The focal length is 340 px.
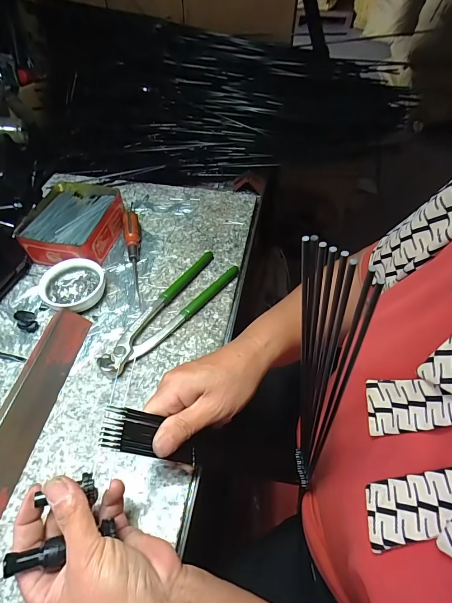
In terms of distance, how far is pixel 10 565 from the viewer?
212mm

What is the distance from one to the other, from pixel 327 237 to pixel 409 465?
3.905 ft

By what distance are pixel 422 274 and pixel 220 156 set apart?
432 mm

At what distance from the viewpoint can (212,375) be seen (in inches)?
10.70

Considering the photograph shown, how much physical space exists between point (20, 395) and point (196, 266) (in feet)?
0.786

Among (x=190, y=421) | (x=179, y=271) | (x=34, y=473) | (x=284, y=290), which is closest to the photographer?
(x=190, y=421)

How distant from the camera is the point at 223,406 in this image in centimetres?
26.9

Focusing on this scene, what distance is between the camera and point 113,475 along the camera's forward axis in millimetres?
300

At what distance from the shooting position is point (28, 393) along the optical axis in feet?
1.078

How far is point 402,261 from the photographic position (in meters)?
0.297

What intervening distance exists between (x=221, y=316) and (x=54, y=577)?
0.871 feet

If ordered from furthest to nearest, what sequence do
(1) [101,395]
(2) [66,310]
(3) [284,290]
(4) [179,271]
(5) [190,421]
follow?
(3) [284,290]
(4) [179,271]
(2) [66,310]
(1) [101,395]
(5) [190,421]

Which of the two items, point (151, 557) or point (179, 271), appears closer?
point (151, 557)

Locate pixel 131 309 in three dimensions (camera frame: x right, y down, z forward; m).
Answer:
(-0.114, 0.010, 0.410)

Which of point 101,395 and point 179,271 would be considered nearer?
point 101,395

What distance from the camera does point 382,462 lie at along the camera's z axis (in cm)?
24.1

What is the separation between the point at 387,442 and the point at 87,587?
20.9 centimetres

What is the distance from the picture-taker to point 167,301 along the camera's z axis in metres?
0.410

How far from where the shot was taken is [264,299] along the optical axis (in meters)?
0.979

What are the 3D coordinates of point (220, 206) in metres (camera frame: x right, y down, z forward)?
(-0.008, -0.149, 0.534)

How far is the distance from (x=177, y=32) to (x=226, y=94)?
0.180 meters

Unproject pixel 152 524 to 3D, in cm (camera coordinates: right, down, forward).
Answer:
(-6.0, 18.1, 27.7)

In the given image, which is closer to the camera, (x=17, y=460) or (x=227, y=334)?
(x=17, y=460)
